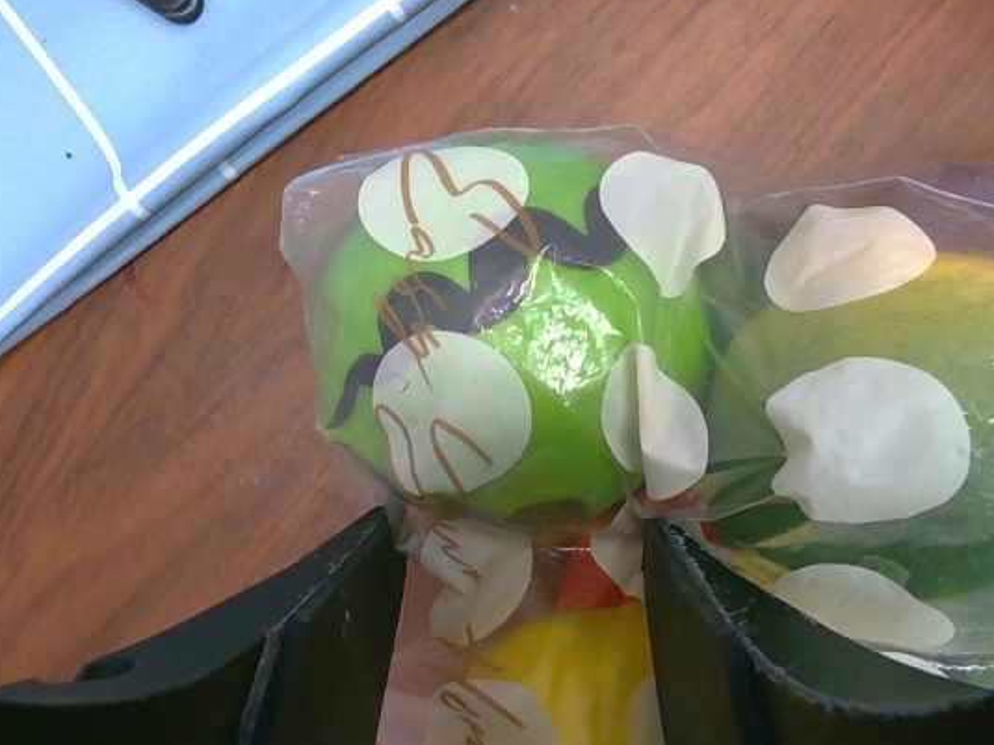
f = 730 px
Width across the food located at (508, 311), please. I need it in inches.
Approximately 2.7 inches

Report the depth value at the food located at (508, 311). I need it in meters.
Approximately 0.115 meters

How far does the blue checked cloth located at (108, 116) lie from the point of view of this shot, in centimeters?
Approximately 18.7 centimeters

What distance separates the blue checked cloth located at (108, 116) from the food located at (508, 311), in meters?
Approximately 0.145 meters

